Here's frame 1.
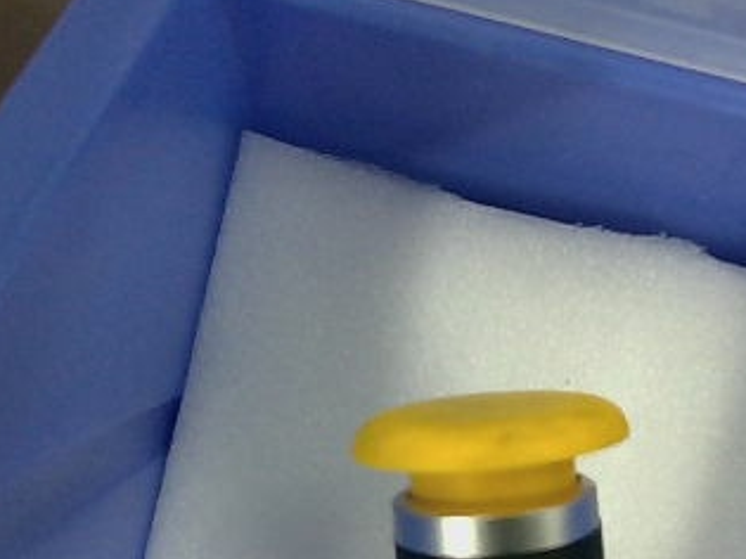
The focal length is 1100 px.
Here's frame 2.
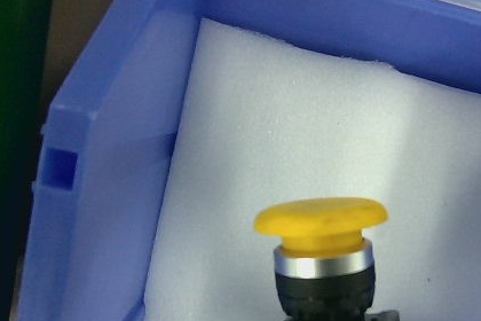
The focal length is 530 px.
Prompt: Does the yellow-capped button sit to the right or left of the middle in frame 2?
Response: right

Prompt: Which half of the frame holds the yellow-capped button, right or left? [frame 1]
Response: right

